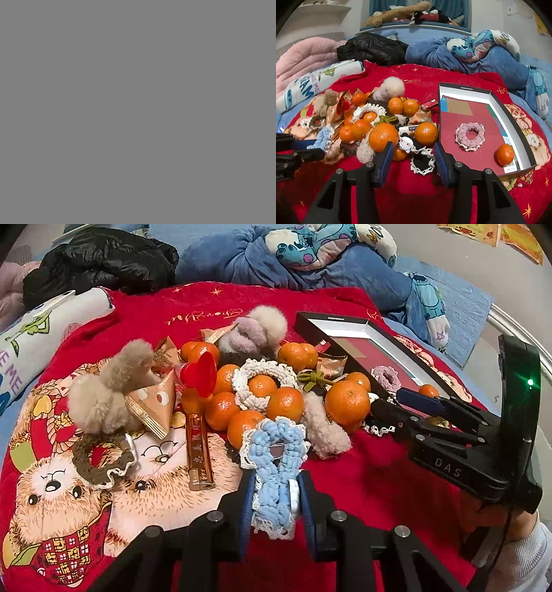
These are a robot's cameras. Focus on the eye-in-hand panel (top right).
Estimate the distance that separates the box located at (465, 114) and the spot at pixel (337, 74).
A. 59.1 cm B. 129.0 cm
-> A
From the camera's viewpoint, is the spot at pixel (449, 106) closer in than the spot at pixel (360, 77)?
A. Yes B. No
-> A
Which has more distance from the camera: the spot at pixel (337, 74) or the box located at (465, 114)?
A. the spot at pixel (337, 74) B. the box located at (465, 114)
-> A
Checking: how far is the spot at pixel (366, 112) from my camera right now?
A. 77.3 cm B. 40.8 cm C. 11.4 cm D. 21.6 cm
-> D
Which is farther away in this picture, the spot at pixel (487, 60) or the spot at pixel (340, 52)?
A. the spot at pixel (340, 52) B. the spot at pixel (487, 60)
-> A
